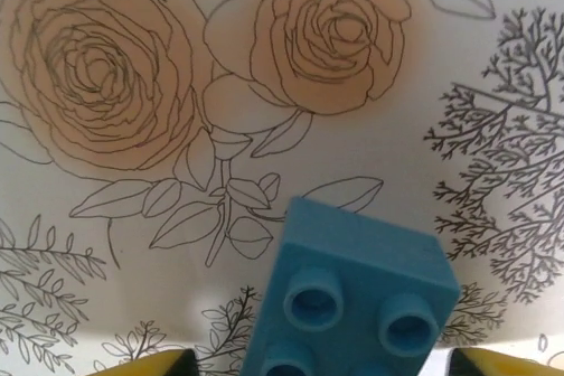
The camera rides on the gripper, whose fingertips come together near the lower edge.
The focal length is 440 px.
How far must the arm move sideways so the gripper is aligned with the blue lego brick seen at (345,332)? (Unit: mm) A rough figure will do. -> 4 to the right
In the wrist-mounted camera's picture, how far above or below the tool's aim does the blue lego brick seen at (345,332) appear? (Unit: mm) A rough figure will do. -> 19 up
